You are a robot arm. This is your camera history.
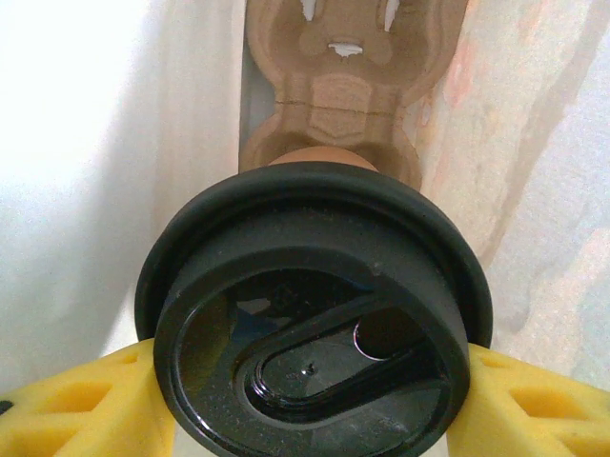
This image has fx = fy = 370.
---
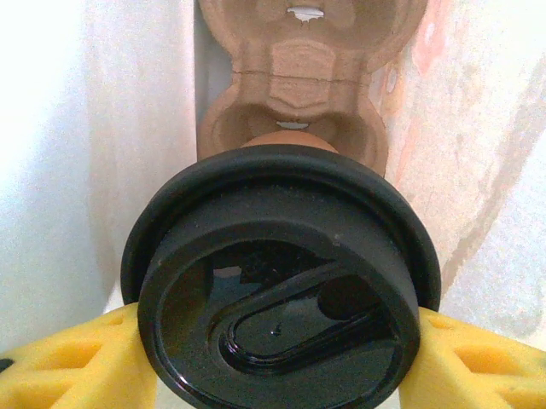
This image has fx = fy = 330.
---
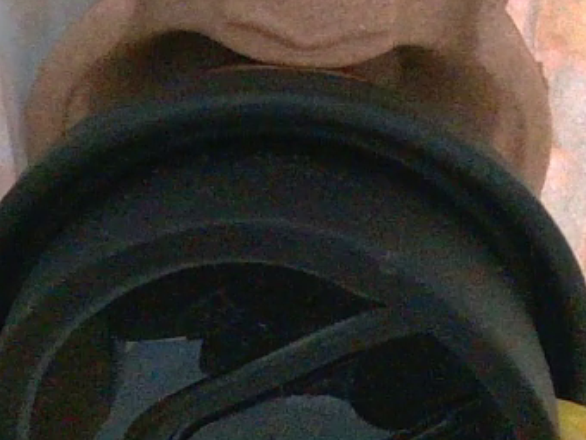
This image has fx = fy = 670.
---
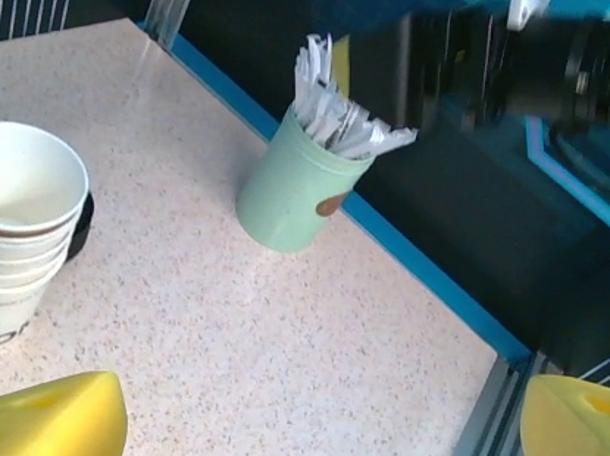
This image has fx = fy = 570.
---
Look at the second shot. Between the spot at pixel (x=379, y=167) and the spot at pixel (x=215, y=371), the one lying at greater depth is the spot at pixel (x=379, y=167).
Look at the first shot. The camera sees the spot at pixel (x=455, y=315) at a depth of 7.4 cm.
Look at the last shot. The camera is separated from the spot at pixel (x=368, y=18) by 71.0 cm.
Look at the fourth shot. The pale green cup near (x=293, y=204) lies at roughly 62.2 cm from the camera.
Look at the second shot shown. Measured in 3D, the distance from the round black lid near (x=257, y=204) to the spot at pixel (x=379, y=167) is 13.0 cm.
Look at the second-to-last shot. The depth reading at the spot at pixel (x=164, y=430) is 7.8 cm.
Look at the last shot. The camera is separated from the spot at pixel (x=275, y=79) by 82.4 cm.
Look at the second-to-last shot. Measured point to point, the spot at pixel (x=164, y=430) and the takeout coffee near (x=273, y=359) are 1.7 cm apart.
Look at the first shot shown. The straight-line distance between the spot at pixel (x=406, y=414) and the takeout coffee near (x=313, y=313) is 3.1 cm.
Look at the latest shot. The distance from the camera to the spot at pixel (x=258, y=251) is 65.8 cm.
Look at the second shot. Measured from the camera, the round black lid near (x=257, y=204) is 6.9 cm away.
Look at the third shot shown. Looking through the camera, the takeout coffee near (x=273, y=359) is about 7.3 cm away.
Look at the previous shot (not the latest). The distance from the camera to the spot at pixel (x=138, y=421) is 7.8 cm.
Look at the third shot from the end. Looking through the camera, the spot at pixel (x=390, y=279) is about 6.8 cm away.
